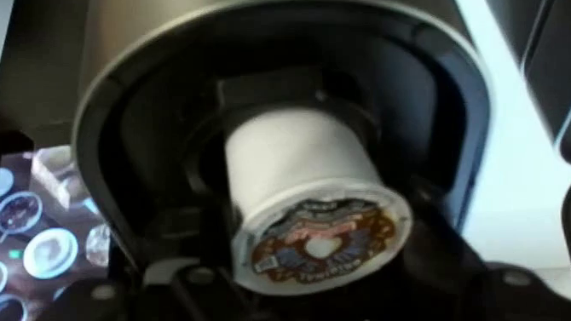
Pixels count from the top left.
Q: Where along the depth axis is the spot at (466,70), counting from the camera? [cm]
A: 16 centimetres
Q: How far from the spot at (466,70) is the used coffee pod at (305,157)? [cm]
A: 5 centimetres
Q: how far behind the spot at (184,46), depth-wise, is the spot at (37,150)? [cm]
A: 13 centimetres
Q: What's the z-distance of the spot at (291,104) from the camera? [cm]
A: 16 centimetres
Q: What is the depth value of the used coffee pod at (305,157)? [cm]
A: 15 centimetres
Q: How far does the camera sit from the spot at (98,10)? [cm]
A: 17 centimetres
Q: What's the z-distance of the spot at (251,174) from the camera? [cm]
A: 15 centimetres
